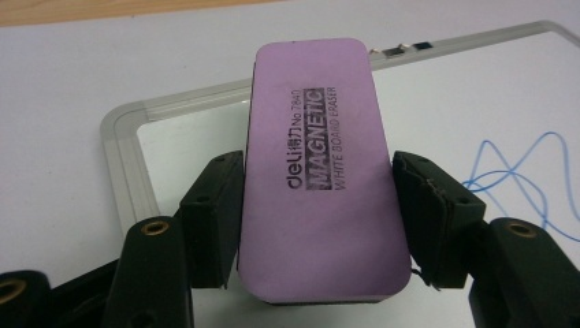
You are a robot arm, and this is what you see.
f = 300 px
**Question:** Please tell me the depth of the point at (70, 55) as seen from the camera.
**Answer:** 206mm

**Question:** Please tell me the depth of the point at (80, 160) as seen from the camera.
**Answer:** 161mm

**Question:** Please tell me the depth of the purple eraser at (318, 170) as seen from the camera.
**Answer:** 98mm

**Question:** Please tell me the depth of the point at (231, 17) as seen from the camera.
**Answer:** 262mm

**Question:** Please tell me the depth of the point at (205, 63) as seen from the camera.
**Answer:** 220mm

